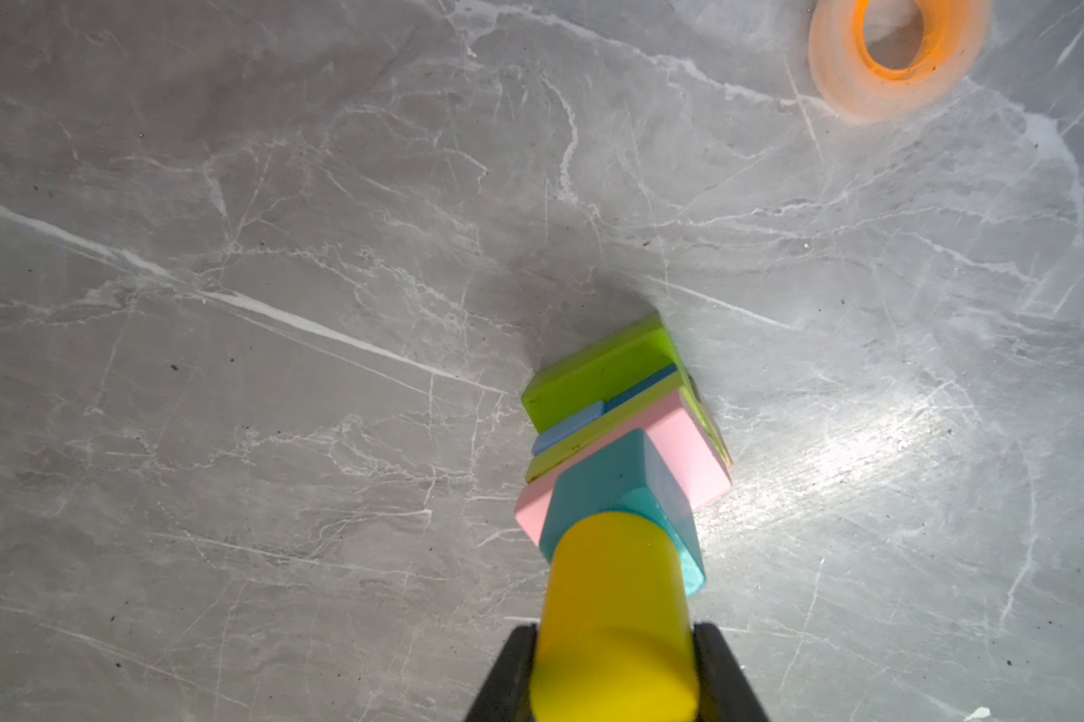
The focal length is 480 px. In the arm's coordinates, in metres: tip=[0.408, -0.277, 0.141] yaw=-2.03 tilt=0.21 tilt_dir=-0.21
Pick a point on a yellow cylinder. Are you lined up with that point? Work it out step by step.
Yellow cylinder: at (615, 677)
Going straight down, the gripper lands at: (610, 656)
Error right in the picture: about 0.002 m
Error up in the picture: about 0.008 m, after correcting for the viewing angle (in raw pixels, the point is below the landing spot)
Picture right, in the arm's axes = (cos(yaw), sin(yaw)) = (cos(-2.03), sin(-2.03)) = (-0.443, -0.896)
Picture up, in the arm's axes = (-sin(yaw), cos(yaw)) = (0.896, -0.443)
Move = error right * picture right + error up * picture up = 0.002 * (-0.443, -0.896) + 0.008 * (0.896, -0.443) = (0.006, -0.005) m
Target = tip + move = (0.408, -0.277) + (0.006, -0.005) = (0.414, -0.282) m
Distance to move = sqrt(0.006^2 + (-0.005)^2) = 0.008 m
Lined up (within 0.02 m)? 0.008 < 0.02, so yes
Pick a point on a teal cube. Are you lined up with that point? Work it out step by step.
Teal cube: at (620, 480)
Going straight down, the gripper lands at: (610, 656)
Error right in the picture: about 0.001 m
Error up in the picture: about 0.023 m
Picture right, in the arm's axes = (cos(yaw), sin(yaw)) = (cos(-2.03), sin(-2.03)) = (-0.443, -0.896)
Picture up, in the arm's axes = (-sin(yaw), cos(yaw)) = (0.896, -0.443)
Move = error right * picture right + error up * picture up = 0.001 * (-0.443, -0.896) + 0.023 * (0.896, -0.443) = (0.020, -0.011) m
Target = tip + move = (0.408, -0.277) + (0.020, -0.011) = (0.428, -0.288) m
Distance to move = sqrt(0.020^2 + (-0.011)^2) = 0.023 m
Lined up (within 0.02 m)? 0.023 >= 0.02, so no
